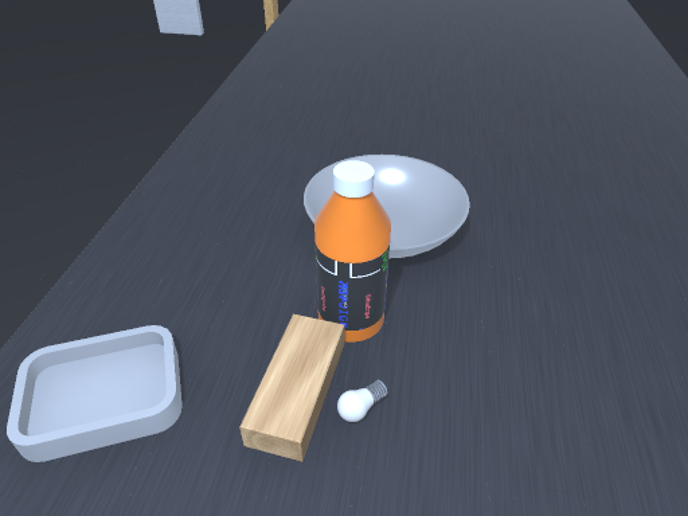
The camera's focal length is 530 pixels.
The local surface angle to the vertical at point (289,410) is 90 degrees.
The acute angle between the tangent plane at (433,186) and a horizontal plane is 51 degrees.
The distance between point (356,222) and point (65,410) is 0.26 meters.
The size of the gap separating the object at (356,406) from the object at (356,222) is 0.05 meters.
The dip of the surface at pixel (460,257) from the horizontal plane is 0 degrees.
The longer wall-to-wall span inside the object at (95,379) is 0.10 meters.
